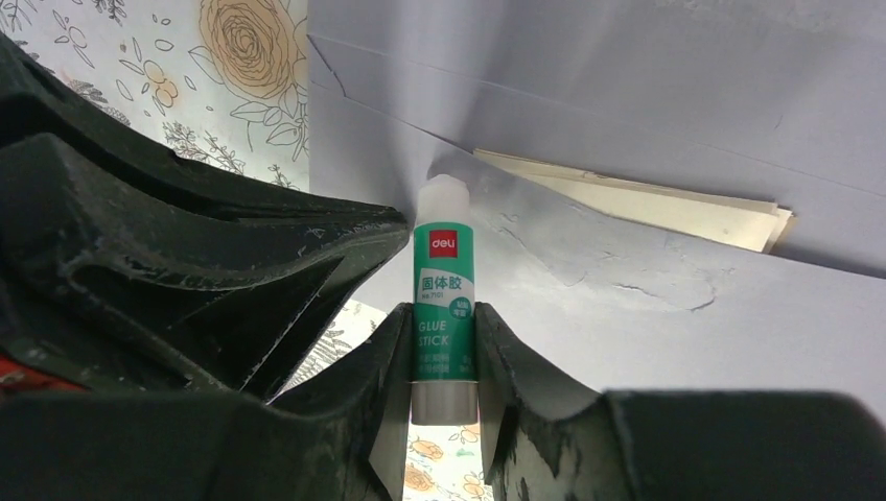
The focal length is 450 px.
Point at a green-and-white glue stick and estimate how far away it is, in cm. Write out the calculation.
Pixel: (444, 376)
Endpoints: (444, 175), (444, 425)
Apparent size = 425 - 175 = 250 px
True size ≈ 7.6 cm
Distance from the camera = focal length · true size / apparent size = 450 · 7.6 / 250 = 13.7 cm
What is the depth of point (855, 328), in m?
0.137
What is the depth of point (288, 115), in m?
0.166
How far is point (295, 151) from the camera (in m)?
0.174
